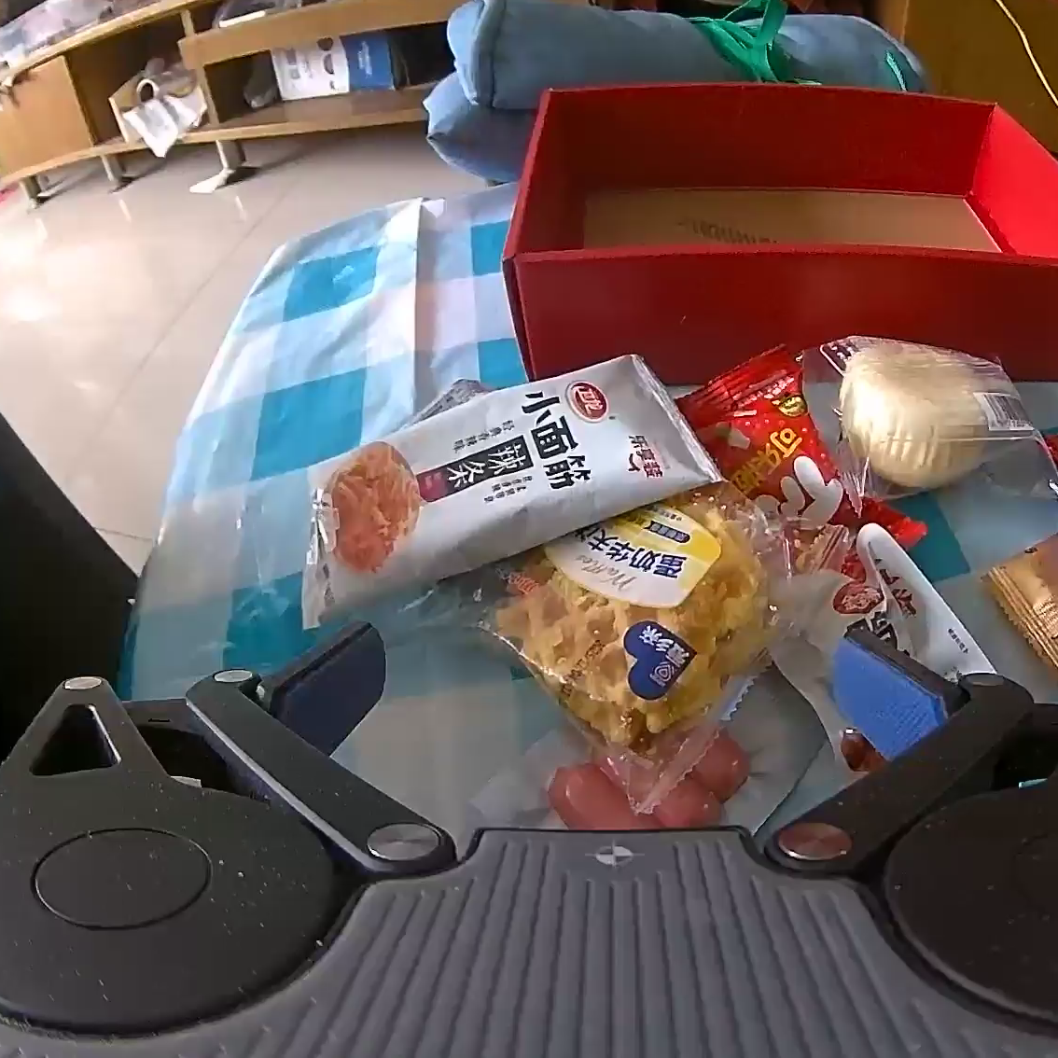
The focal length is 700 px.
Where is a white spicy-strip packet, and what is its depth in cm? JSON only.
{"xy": [504, 480], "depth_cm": 21.9}
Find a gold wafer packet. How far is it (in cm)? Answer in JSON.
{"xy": [1045, 611], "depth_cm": 21.0}
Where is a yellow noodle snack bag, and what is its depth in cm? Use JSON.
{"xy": [644, 630], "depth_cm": 18.1}
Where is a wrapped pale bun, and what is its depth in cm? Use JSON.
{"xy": [914, 424], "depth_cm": 22.3}
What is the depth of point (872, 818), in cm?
6.2
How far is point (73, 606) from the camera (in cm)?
31.0
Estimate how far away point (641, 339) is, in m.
0.27
